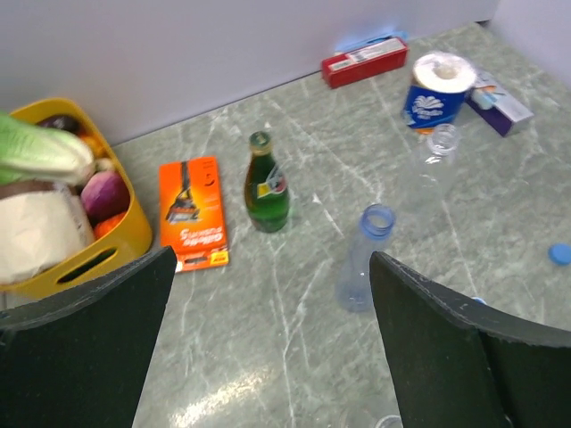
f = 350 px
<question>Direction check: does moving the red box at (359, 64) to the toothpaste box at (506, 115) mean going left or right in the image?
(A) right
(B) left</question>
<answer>A</answer>
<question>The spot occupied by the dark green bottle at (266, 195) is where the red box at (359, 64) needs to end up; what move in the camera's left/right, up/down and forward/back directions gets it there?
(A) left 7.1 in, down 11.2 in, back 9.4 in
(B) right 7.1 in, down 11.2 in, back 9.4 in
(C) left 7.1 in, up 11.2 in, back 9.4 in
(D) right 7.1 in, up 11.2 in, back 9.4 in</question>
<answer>A</answer>
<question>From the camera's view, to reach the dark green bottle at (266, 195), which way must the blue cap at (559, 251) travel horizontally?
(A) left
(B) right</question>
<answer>A</answer>
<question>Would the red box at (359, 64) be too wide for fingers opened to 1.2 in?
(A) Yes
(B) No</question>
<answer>A</answer>
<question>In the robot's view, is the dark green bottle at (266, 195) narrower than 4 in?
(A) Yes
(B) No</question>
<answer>A</answer>
